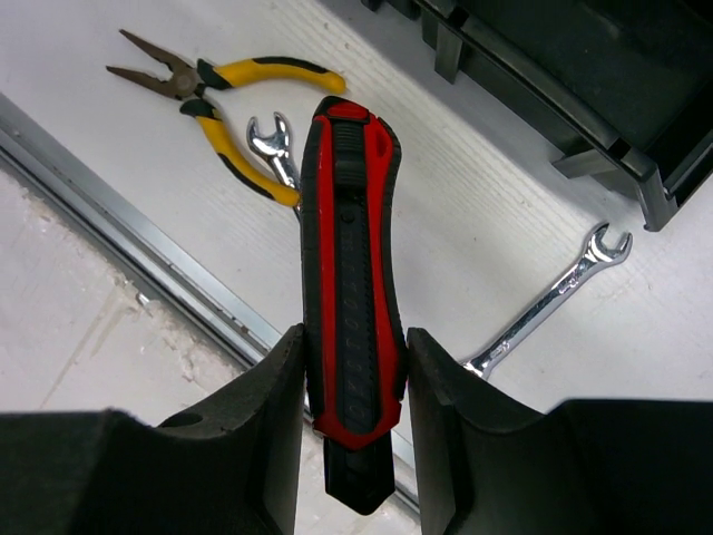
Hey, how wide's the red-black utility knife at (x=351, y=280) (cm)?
3.0 centimeters
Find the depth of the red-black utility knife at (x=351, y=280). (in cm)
14.3 centimeters
